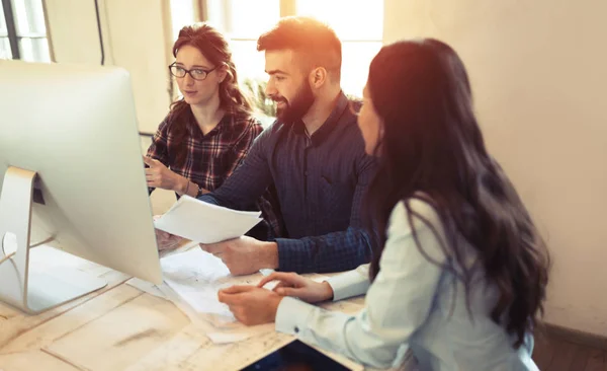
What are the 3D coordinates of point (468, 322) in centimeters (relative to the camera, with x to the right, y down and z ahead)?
(24, 20, 74)

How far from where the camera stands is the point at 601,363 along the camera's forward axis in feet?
6.03

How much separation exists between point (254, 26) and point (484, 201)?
2128mm

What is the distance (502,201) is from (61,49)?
10.2 ft

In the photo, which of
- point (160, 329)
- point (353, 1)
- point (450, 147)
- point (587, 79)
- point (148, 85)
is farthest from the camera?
point (148, 85)

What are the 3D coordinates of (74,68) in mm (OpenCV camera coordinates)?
(-351, -179, 777)

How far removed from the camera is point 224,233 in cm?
102

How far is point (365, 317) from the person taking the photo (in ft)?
2.51

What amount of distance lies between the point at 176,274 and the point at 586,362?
62.3 inches

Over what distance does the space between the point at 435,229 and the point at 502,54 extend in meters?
1.37

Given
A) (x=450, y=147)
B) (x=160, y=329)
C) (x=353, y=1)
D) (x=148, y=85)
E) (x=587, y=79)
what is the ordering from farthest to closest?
(x=148, y=85) → (x=353, y=1) → (x=587, y=79) → (x=160, y=329) → (x=450, y=147)

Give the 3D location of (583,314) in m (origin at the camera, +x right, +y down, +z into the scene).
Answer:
(1.06, 0.49, 1.93)

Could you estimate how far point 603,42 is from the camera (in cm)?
167

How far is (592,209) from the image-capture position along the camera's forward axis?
1.82m

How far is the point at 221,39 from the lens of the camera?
1.78 meters

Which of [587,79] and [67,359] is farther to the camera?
[587,79]

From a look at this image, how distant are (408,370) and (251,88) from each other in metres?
1.74

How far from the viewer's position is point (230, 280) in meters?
1.04

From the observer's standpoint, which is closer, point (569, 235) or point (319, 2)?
point (569, 235)

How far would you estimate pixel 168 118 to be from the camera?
1.87 meters

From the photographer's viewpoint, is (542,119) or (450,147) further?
(542,119)

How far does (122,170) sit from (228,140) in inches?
38.5

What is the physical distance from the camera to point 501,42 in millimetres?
1818
